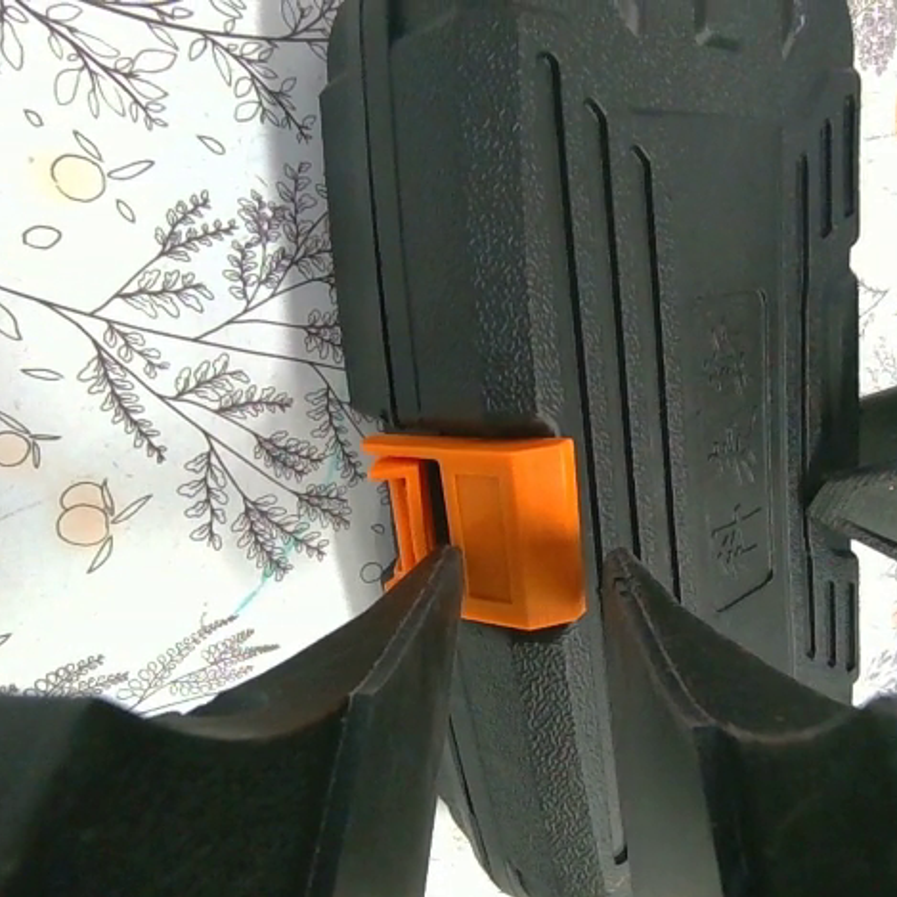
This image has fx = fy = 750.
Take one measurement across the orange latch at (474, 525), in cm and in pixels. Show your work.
Actual span ≈ 3.7 cm
Opposite edges: (474, 440), (474, 620)
Span in pixels = 620 - 440 = 180 px
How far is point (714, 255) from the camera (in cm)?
17.0
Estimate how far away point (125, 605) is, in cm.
16.0
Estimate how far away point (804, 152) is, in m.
0.19
